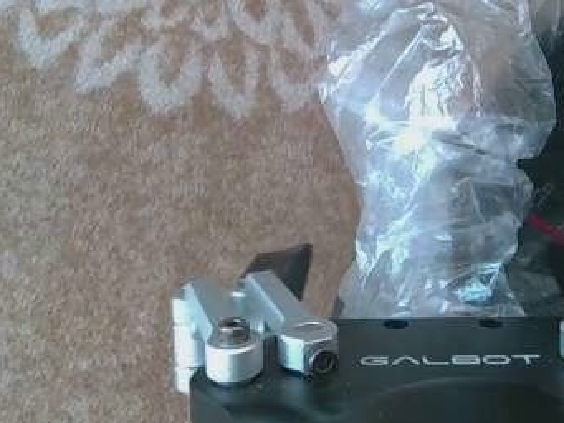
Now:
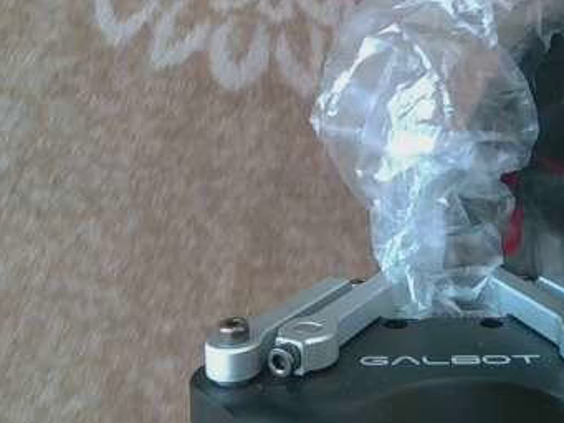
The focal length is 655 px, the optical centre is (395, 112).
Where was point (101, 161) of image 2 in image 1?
[19, 189]
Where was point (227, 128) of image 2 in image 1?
[154, 153]
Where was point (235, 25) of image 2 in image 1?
[167, 45]
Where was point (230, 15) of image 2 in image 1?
[162, 34]
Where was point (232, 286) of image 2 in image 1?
[153, 320]
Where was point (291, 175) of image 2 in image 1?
[221, 202]
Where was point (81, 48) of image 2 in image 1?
[2, 70]
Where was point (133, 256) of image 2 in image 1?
[49, 290]
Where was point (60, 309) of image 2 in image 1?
out of view
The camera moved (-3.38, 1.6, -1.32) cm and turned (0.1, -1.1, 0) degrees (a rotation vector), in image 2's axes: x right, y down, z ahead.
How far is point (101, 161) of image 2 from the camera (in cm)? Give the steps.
Match in image 1: (19, 189)
Lens distortion: small
With the camera's turn undone = (19, 189) rotated by (-0.1, 1.1, 0) degrees = (35, 189)
Disparity in x = 35 - 101 = -66 px
Pixels from centre = 35 - 395 = -360 px
Depth = (focal length · move right - pixels from centre · move ahead) / disparity = (655 · (-3.38) - (-360) · (-1.32)) / (-66) = (-2213.9 - 475.2) / (-66) = -2689.1 / (-66) = 40.7 cm
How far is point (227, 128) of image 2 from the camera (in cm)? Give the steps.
Match in image 1: (154, 153)
Lens distortion: small
With the camera's turn undone = (154, 153) rotated by (-0.1, 1.1, 0) degrees = (168, 154)
Disparity in x = 168 - 227 = -59 px
Pixels from centre = 168 - 395 = -227 px
Depth = (focal length · move right - pixels from centre · move ahead) / disparity = (655 · (-3.38) - (-227) · (-1.32)) / (-59) = (-2213.9 - 299.64) / (-59) = -2513.54 / (-59) = 42.6 cm
